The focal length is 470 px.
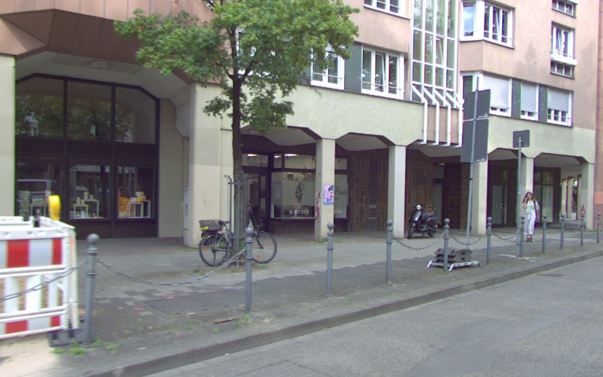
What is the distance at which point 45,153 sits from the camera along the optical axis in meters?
12.4

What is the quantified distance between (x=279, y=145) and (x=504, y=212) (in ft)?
45.3

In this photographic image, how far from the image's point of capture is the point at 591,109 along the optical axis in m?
24.0

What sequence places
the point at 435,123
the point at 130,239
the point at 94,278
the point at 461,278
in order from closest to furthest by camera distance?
the point at 94,278 < the point at 461,278 < the point at 130,239 < the point at 435,123

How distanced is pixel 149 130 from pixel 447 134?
10.6 metres

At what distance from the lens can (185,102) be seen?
13.9m

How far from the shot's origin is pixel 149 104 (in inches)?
617

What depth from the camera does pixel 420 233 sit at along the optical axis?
18.4 meters

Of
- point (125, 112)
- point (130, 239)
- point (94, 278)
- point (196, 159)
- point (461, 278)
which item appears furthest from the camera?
point (125, 112)

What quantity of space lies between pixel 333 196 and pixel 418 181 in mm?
4648

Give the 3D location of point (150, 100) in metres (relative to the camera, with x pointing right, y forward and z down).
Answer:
(-5.13, 15.63, -2.87)

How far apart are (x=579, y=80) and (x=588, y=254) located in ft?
39.4

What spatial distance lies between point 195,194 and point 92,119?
1364cm

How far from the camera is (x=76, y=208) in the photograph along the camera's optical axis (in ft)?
43.4

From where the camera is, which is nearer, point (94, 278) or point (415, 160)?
point (94, 278)

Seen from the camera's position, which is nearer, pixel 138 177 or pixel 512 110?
pixel 138 177

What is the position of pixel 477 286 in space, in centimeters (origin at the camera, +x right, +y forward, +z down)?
(311, 895, 169)

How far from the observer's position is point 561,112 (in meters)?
22.6

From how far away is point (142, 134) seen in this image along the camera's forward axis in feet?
53.2

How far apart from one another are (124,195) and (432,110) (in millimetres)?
10972

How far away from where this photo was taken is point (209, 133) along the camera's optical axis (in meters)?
12.2

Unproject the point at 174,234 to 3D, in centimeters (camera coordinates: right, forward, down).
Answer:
(-397, 1442, 138)

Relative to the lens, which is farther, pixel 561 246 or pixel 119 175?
pixel 561 246
